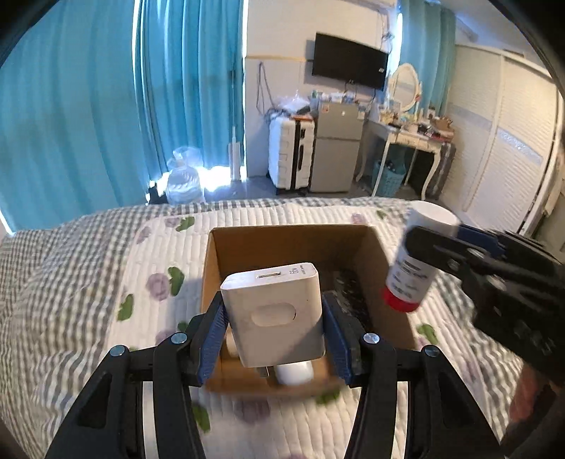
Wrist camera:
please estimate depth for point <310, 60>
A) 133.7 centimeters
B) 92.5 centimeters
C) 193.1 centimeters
A
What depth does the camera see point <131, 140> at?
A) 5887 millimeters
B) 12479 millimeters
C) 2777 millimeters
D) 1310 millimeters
D
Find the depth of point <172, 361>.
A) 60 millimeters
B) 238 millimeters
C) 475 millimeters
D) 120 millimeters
A
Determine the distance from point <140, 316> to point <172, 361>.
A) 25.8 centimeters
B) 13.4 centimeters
A
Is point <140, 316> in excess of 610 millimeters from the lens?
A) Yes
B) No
B
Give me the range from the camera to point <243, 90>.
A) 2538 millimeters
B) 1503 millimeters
B
